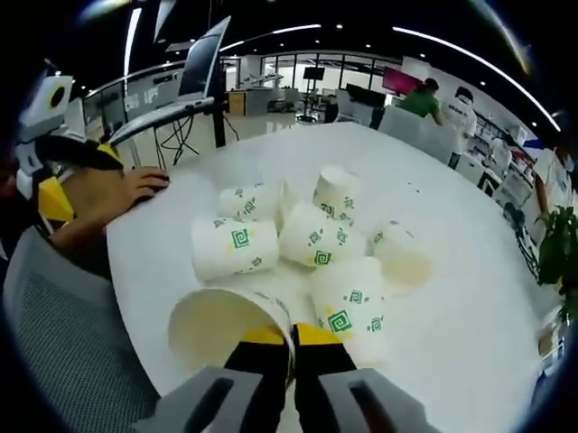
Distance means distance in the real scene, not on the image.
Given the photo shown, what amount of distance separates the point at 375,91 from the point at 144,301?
4.85 metres

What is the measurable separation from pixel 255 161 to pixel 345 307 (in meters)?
0.39

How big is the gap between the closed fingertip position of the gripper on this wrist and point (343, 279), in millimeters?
40

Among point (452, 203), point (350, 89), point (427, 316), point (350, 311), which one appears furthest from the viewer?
point (350, 89)

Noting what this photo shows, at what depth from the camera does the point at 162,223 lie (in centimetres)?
25.9

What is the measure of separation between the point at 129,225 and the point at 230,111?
4958 millimetres

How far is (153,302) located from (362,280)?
22.3 cm

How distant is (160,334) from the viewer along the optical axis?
143 mm

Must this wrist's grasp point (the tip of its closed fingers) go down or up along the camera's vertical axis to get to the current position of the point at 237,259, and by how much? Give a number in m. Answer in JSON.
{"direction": "up", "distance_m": 0.028}

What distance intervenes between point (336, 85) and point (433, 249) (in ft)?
16.23

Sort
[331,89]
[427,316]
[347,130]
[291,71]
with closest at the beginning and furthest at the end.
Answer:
[427,316] < [347,130] < [331,89] < [291,71]

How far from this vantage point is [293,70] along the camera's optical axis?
149.93 inches

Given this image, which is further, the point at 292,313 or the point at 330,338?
the point at 292,313

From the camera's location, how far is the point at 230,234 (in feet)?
0.57

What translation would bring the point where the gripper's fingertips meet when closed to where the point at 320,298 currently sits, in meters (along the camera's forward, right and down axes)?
(0.023, 0.014, 0.002)

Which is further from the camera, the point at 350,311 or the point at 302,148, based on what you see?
the point at 302,148

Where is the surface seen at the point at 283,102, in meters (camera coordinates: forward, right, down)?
(4.089, -0.175, -3.316)

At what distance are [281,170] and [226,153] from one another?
183 millimetres

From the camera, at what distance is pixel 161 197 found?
311mm

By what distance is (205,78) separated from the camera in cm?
30.0

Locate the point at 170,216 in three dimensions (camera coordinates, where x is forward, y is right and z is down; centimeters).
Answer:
(27.2, -20.1, -2.4)

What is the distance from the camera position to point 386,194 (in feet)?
1.21

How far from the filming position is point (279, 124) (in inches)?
130.23

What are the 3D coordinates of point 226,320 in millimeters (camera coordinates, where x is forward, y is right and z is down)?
(111, -42, 60)

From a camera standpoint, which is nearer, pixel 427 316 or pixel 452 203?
pixel 427 316

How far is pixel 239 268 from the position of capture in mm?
180

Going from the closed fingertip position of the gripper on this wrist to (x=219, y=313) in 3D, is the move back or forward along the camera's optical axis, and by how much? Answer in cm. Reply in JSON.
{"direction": "back", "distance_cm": 1.8}
